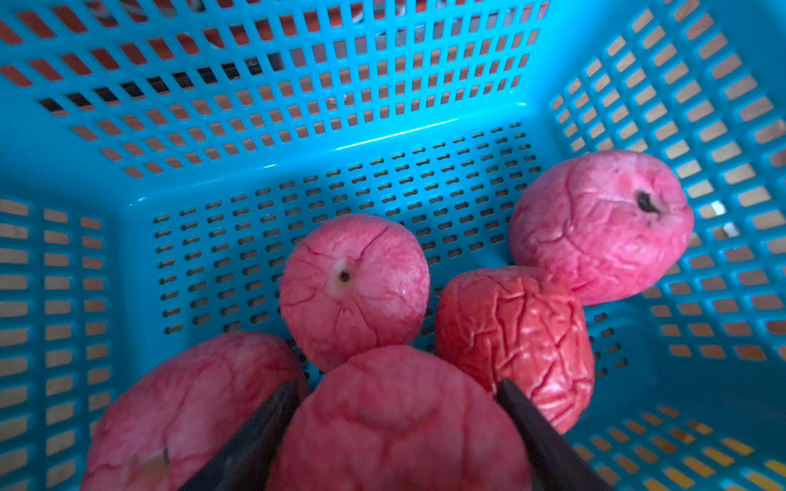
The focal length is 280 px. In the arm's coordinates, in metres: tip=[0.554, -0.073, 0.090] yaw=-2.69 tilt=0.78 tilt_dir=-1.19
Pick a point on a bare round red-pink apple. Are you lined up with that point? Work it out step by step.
Bare round red-pink apple: at (601, 222)
Going straight down, the gripper lands at: (398, 392)
Error right in the image ≈ 0.088 m
Error up in the image ≈ 0.061 m
Image right, in the arm's axes = (cos(yaw), sin(yaw)) = (cos(-2.69), sin(-2.69)) = (-0.900, -0.436)
Image up, in the arm's axes = (-sin(yaw), cos(yaw)) = (0.436, -0.900)
Move = error right × image right + error up × image up = 0.088 × (-0.900, -0.436) + 0.061 × (0.436, -0.900) = (-0.053, -0.093) m
Goal = tip + move = (0.554, -0.073) + (-0.053, -0.093) = (0.501, -0.166) m
Distance to move = √((-0.053)² + (-0.093)²) = 0.107 m
Lined up (within 0.02 m)? 0.107 ≥ 0.02, so no
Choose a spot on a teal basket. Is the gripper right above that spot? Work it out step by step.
Teal basket: at (206, 125)
Going straight down, the gripper lands at: (398, 392)
Error right in the image ≈ -0.100 m
Error up in the image ≈ 0.117 m
Image right, in the arm's axes = (cos(yaw), sin(yaw)) = (cos(-2.69), sin(-2.69)) = (-0.900, -0.436)
Image up, in the arm's axes = (-sin(yaw), cos(yaw)) = (0.436, -0.900)
Move = error right × image right + error up × image up = -0.100 × (-0.900, -0.436) + 0.117 × (0.436, -0.900) = (0.141, -0.062) m
Goal = tip + move = (0.554, -0.073) + (0.141, -0.062) = (0.695, -0.135) m
Distance to move = √(0.141² + (-0.062)²) = 0.154 m
Lined up (within 0.02 m)? 0.154 ≥ 0.02, so no
